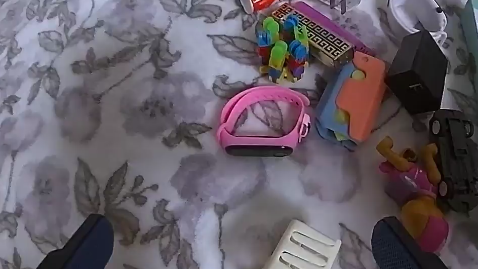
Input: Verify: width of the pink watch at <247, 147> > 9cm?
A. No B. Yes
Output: A.
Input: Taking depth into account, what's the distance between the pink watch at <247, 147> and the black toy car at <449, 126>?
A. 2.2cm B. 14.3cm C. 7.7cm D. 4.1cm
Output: B.
